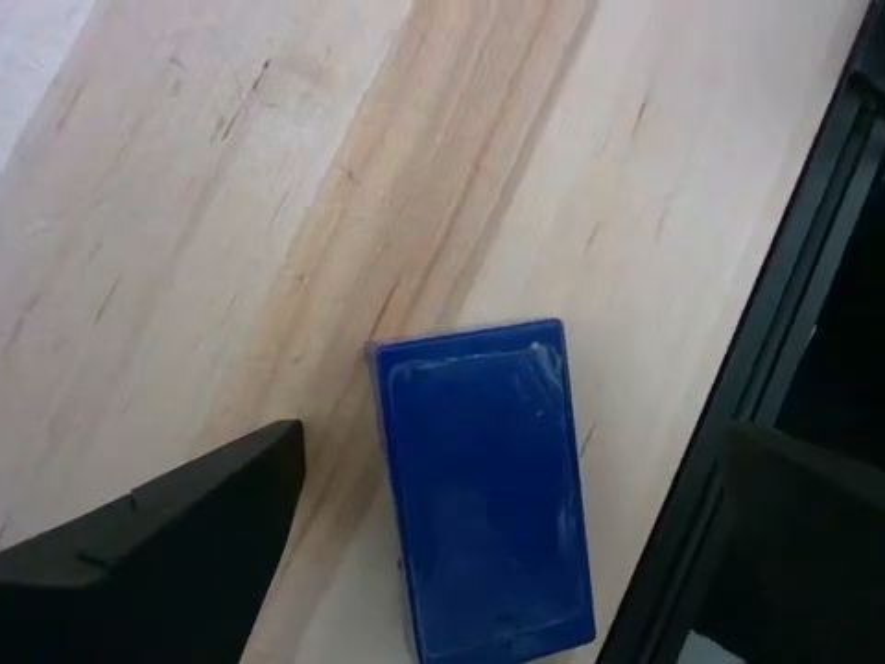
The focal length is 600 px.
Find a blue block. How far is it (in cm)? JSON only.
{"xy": [480, 484], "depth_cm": 9.4}
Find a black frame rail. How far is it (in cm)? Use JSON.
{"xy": [771, 351], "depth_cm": 13.3}
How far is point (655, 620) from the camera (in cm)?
12.8
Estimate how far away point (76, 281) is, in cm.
9.0
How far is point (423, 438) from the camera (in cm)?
9.0
